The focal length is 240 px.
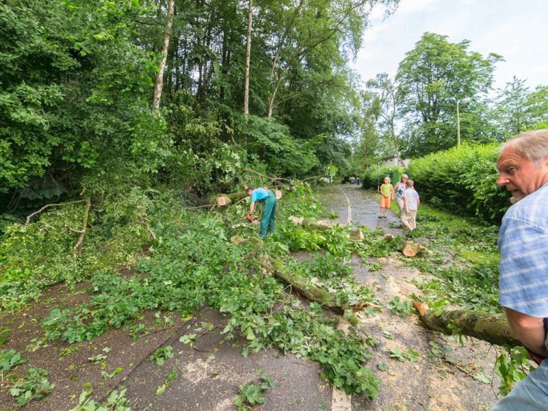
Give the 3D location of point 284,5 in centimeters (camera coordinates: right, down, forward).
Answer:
(65, -1224, 1465)

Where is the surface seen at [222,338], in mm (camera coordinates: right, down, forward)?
(-650, 1675, 3014)

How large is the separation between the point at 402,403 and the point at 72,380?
321 cm

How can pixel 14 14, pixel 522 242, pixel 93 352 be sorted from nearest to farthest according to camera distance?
pixel 522 242, pixel 93 352, pixel 14 14

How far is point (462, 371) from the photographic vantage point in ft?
8.59

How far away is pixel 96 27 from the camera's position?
473 centimetres

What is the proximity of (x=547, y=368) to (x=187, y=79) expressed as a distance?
605 inches

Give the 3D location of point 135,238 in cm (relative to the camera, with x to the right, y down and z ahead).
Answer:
(-297, 70, 516)

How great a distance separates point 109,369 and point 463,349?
411cm

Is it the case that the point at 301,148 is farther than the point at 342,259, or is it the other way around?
the point at 301,148

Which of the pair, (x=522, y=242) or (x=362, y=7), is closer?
(x=522, y=242)

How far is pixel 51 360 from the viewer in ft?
8.62

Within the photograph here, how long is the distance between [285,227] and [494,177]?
6.79 m

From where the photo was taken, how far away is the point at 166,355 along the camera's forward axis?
2.71m

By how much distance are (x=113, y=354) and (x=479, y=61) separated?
133 ft

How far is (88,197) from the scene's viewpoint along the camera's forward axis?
551cm

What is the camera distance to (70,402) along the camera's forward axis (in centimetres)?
217

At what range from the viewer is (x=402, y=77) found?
110ft

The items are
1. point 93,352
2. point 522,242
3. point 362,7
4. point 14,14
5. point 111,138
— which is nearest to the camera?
point 522,242

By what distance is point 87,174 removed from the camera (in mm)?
5566

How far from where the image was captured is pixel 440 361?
9.09 ft

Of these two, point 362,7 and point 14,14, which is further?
point 362,7

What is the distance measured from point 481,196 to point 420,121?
3061 cm
